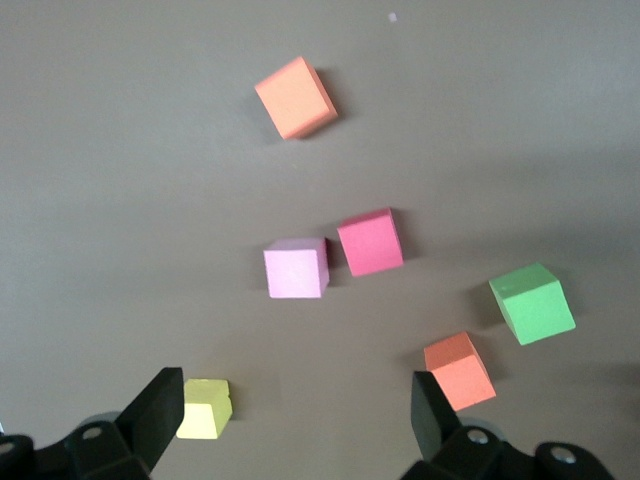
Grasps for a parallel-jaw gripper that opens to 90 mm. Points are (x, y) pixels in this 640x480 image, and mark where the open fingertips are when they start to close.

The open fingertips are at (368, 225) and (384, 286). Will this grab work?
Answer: No

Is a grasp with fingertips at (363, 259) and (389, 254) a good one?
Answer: No

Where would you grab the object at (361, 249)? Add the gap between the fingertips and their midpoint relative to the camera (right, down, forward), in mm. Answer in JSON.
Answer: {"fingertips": [[339, 248], [405, 231]], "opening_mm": 81, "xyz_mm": [58, -5, 462]}

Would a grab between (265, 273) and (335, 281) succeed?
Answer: Yes

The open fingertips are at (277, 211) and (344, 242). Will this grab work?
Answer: No

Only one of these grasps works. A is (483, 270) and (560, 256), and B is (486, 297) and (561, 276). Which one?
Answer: B

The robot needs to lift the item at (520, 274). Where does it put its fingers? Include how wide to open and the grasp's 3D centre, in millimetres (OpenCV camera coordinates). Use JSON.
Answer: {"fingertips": [[494, 314], [565, 289]], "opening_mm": 81, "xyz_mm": [241, 68, 450]}

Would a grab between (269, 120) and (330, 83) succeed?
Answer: Yes

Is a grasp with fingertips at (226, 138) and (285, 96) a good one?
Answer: No

